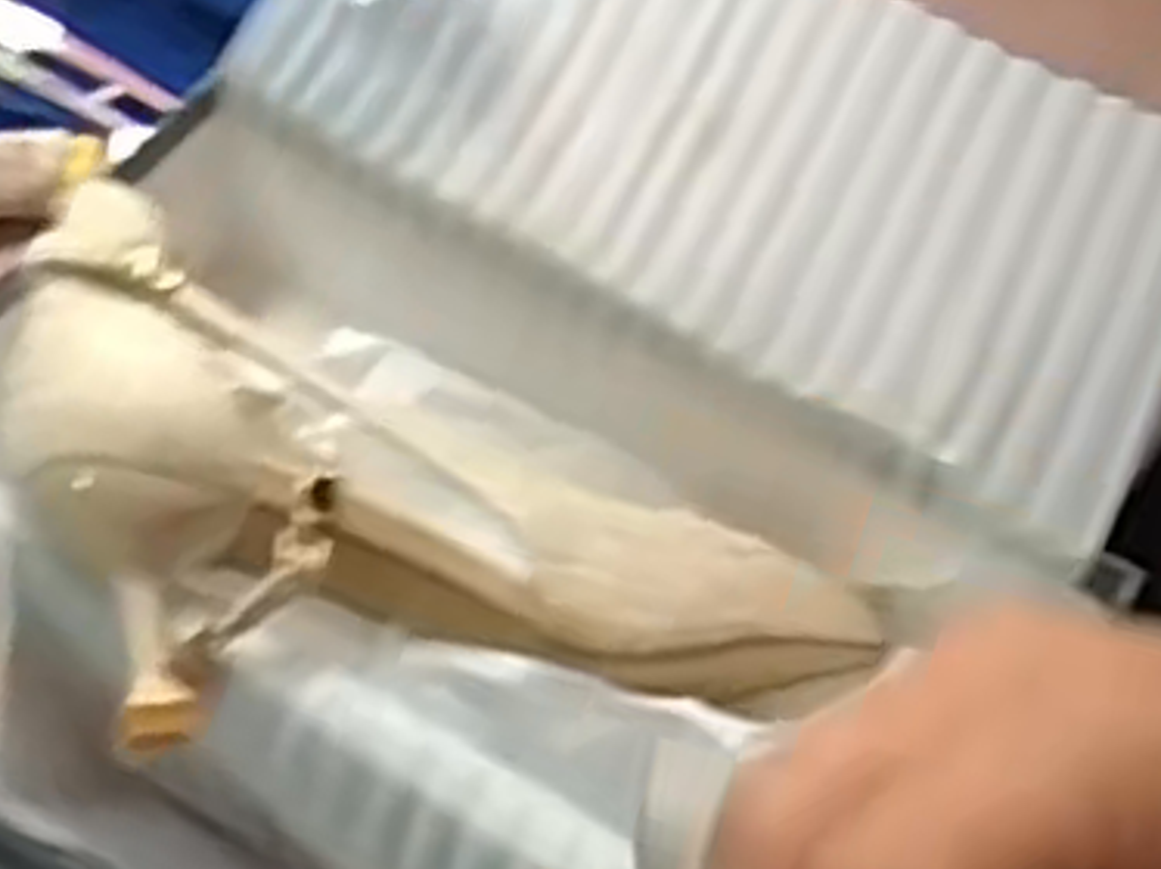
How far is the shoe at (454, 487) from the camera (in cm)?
49.0
